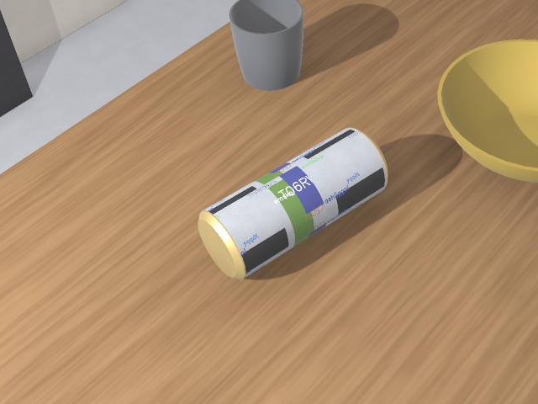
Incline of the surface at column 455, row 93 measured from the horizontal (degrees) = 59
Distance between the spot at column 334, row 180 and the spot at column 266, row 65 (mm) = 159
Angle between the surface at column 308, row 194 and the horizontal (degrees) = 38
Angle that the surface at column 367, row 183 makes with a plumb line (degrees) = 15
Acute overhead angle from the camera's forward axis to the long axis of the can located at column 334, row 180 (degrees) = 58
